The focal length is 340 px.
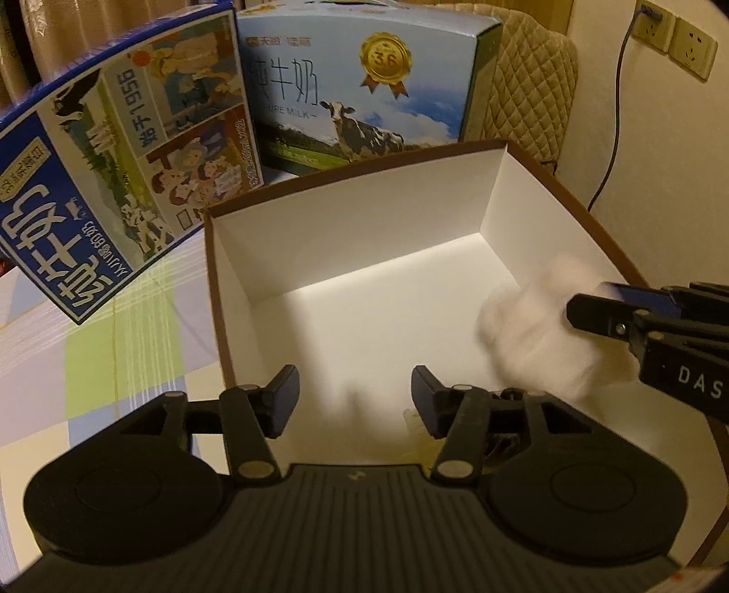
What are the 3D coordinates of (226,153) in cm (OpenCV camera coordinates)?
(-13.5, -14.1, 31.3)

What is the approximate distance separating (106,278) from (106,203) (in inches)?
3.30

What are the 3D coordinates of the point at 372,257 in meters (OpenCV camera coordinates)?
(0.014, -0.030, 0.305)

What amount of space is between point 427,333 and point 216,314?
176 millimetres

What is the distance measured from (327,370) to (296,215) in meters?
0.12

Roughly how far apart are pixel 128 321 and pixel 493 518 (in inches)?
13.60

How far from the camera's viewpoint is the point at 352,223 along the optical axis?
0.26m

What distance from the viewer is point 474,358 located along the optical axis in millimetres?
264

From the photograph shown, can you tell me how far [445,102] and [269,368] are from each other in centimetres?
25.5

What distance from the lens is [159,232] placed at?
30.7cm

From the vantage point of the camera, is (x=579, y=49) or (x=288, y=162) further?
(x=579, y=49)

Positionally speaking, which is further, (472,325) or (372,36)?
(472,325)

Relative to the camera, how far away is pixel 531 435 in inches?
2.61

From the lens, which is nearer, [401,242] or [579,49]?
[401,242]

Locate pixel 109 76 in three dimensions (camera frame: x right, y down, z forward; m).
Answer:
(-0.191, -0.165, 0.170)

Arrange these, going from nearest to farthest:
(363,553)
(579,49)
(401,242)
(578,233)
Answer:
1. (363,553)
2. (578,233)
3. (401,242)
4. (579,49)

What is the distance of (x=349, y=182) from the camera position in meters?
0.23

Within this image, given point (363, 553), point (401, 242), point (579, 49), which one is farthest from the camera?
point (579, 49)

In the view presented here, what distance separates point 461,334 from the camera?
0.28 meters

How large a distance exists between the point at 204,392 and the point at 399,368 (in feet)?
0.52

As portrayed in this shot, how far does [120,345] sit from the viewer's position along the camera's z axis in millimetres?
269

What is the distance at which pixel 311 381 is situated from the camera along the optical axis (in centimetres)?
25.4

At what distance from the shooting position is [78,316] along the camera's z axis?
27.1 centimetres
